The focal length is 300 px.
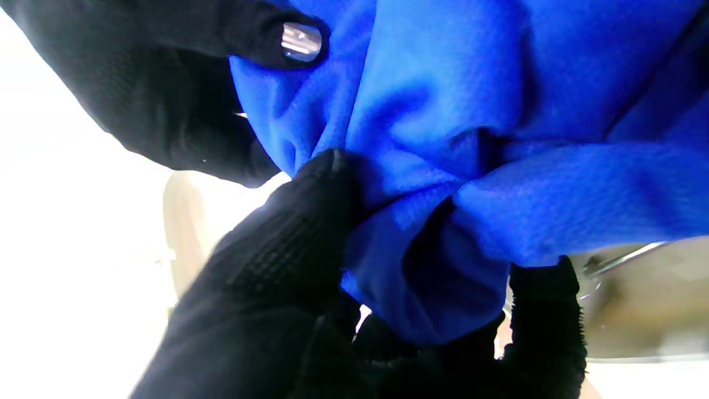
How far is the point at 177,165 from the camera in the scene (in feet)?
0.497

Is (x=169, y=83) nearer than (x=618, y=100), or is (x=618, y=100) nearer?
(x=618, y=100)

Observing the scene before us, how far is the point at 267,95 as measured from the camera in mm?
114

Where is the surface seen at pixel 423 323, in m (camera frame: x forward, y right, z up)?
(0.101, 0.022, -0.039)

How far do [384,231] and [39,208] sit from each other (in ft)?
1.493

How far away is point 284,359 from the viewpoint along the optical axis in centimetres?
5.1

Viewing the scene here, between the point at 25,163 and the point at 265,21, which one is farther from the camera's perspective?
the point at 25,163

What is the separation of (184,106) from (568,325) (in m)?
0.178

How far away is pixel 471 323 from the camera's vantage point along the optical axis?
10.0cm

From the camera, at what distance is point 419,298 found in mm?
101

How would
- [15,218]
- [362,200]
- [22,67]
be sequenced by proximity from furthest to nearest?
[22,67] → [15,218] → [362,200]

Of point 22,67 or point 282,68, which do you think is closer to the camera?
point 282,68

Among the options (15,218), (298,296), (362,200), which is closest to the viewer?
(298,296)

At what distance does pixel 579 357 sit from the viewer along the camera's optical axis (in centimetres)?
10.3

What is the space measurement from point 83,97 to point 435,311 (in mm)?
163

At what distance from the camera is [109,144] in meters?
0.379

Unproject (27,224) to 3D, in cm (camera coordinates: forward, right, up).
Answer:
(33.9, -37.9, -2.2)

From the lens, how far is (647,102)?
0.073 metres

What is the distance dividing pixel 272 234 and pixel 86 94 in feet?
0.392

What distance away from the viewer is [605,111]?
7.5 cm

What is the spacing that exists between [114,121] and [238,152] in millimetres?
52

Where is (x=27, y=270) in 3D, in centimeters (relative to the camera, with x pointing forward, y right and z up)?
(32.6, -36.4, -7.2)

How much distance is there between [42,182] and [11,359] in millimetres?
195
